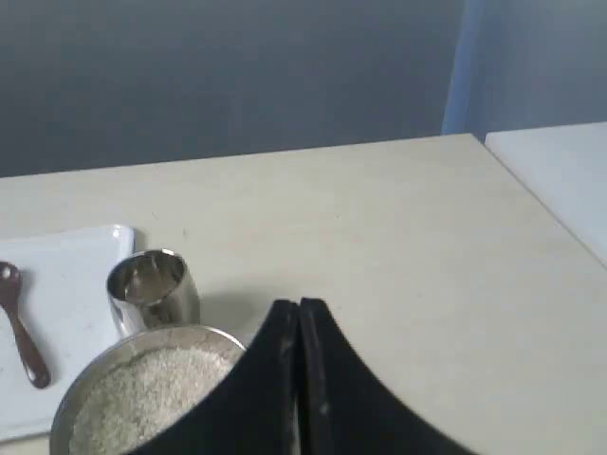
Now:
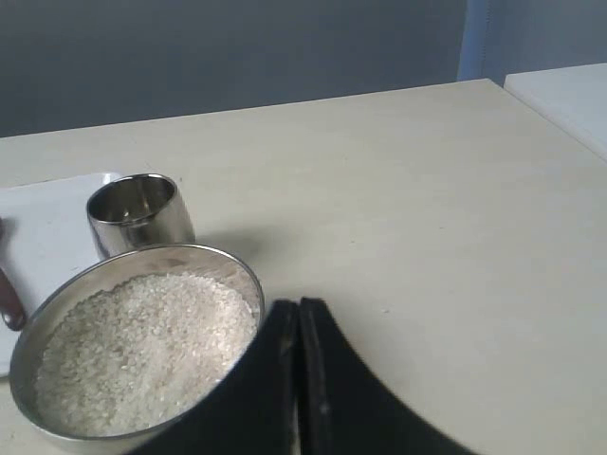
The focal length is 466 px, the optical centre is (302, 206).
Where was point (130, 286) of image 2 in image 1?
[145, 360]
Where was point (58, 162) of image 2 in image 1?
[69, 209]
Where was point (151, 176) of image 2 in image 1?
[164, 253]
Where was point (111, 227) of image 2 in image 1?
[128, 305]
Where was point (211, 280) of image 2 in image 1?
[216, 355]
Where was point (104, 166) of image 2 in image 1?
[113, 217]
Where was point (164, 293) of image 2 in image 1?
[175, 367]
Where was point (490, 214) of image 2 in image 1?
[463, 284]
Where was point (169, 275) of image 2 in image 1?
[179, 349]
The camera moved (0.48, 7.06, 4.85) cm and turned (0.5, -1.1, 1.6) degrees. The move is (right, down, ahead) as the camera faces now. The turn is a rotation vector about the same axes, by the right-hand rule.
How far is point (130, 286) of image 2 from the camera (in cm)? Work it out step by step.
Same point in image 1: (145, 360)
Lens distortion: small
Without the rotation = (145, 360) rotated by (-0.5, 1.1, -1.6) degrees = (159, 368)
Disparity in y = 368 - 286 = 82 px
Pixels from centre = 368 - 206 = 162 px
Depth = (focal length * move down - pixels from centre * move ahead) / disparity = (466 * 7.06 - 162 * 4.85) / 82 = (3289.96 - 785.7) / 82 = 2504.26 / 82 = 30.5 cm
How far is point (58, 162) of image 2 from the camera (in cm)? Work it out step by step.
Same point in image 1: (69, 209)
Lens distortion: small
Without the rotation = (69, 209) rotated by (-0.5, 1.1, -1.6) degrees = (80, 219)
Disparity in y = 219 - 162 = 57 px
Pixels from centre = 219 - 206 = 13 px
Depth = (focal length * move down - pixels from centre * move ahead) / disparity = (466 * 7.06 - 13 * 4.85) / 57 = (3289.96 - 63.05) / 57 = 3226.91 / 57 = 56.6 cm
